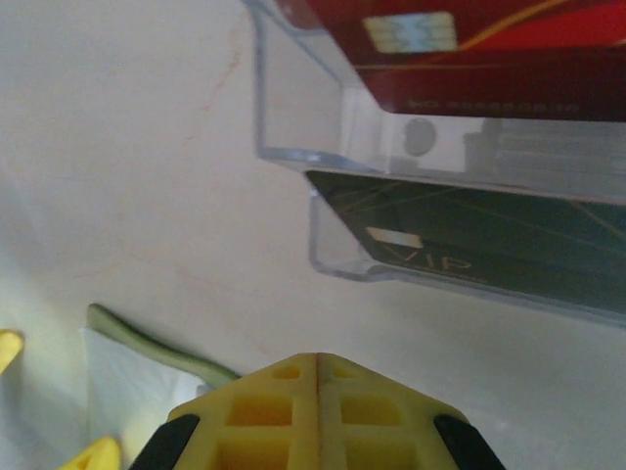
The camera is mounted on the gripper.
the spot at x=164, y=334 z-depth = 160mm
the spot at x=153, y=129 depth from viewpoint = 145mm
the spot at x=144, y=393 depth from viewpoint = 173mm
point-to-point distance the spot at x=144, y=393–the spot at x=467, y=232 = 164mm
